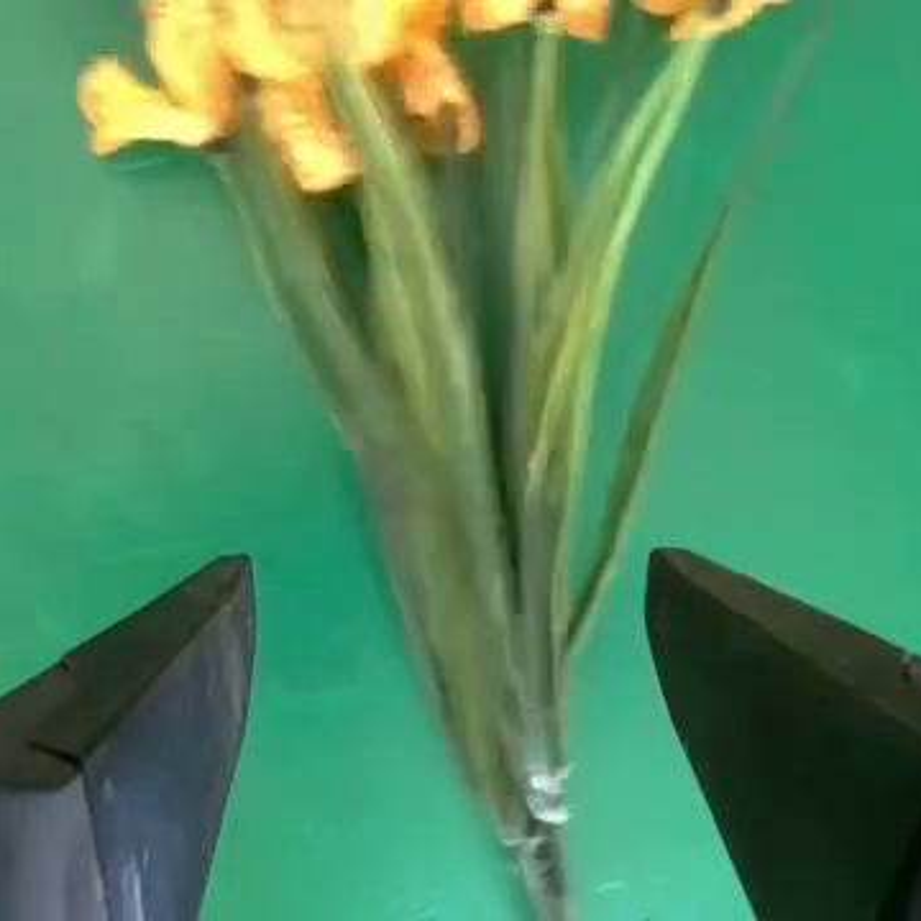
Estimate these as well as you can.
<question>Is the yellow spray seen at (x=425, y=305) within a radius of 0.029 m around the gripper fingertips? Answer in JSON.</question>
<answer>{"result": false}</answer>
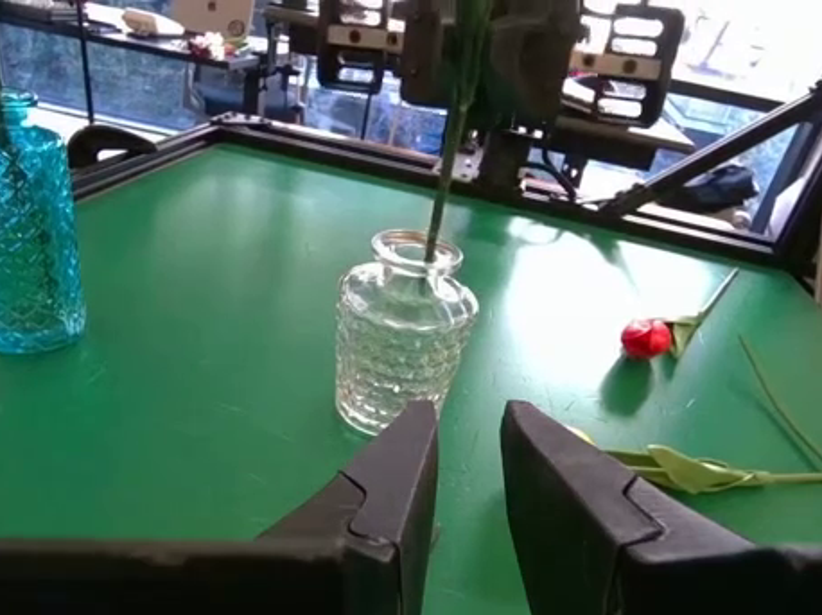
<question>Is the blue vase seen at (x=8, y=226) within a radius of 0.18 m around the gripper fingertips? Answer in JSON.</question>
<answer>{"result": false}</answer>
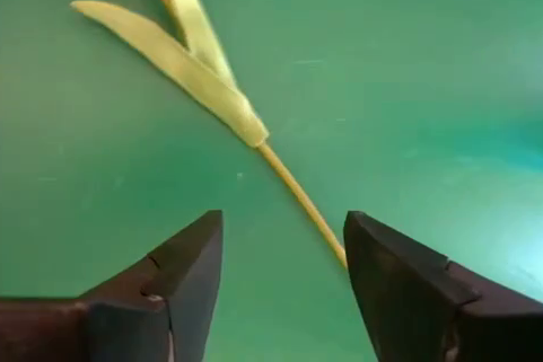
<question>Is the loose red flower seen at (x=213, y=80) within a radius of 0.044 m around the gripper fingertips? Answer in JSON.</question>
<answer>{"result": false}</answer>
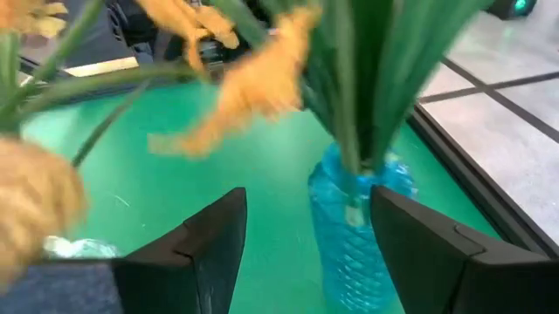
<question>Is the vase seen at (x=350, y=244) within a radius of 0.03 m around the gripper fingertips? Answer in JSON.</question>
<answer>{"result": false}</answer>
